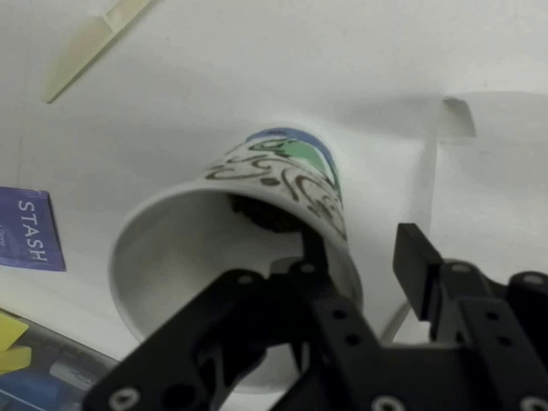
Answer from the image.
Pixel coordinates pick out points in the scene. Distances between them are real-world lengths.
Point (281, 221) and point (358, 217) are 45 millimeters apart.
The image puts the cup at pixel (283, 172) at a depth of 150 millimeters.
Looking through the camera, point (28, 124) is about 260 millimeters away.
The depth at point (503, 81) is 198 millimeters.
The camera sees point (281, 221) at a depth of 243 millimeters.
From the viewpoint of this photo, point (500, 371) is 76 millimeters away.
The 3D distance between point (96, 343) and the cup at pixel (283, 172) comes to 273 millimeters.
